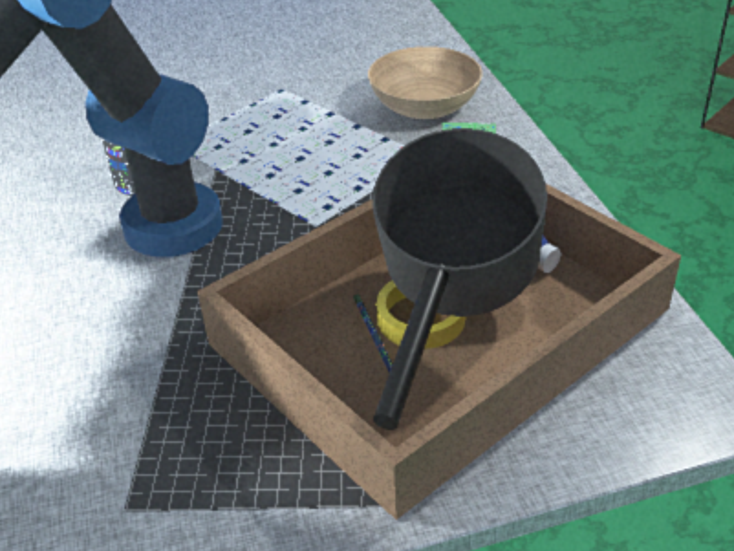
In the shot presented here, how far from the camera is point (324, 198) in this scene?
46.06 inches

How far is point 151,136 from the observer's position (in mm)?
975

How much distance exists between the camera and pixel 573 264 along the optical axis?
1042 mm

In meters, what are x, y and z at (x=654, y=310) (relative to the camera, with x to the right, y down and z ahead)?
(0.305, 0.037, 0.955)

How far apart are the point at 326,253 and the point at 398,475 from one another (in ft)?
1.062

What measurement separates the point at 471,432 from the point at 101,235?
564 millimetres

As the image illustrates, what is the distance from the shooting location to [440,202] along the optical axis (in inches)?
38.97

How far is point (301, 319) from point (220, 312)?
118mm

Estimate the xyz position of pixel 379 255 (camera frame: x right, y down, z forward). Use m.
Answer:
(0.015, -0.024, 1.071)

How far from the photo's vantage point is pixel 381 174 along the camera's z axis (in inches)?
35.60

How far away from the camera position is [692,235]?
2.207 m

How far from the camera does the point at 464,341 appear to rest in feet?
3.130

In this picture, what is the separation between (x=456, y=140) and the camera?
934 millimetres

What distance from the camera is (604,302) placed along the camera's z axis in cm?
88.3

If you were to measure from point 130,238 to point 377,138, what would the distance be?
0.382m

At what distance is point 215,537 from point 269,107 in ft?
2.437

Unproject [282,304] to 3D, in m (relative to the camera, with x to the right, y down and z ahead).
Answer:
(-0.092, 0.032, 1.000)
